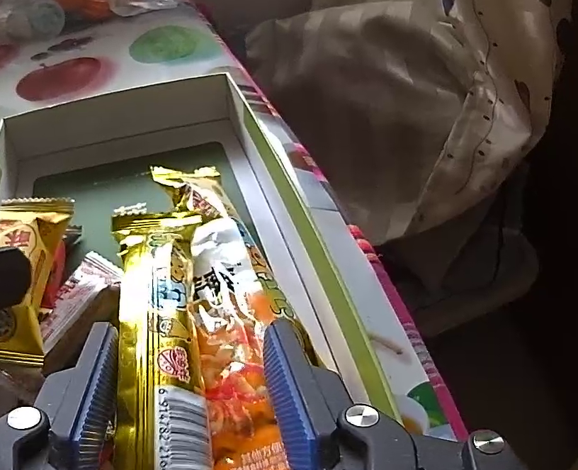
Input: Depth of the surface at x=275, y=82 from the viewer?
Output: 58.4 cm
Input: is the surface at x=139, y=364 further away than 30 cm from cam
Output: nope
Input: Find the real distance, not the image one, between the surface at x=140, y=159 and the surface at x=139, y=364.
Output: 16.6 cm
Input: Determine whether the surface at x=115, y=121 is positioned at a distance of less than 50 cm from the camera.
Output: yep
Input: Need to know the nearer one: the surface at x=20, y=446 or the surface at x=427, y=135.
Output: the surface at x=20, y=446
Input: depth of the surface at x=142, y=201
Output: 22.4 cm
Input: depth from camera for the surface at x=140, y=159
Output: 24.8 cm
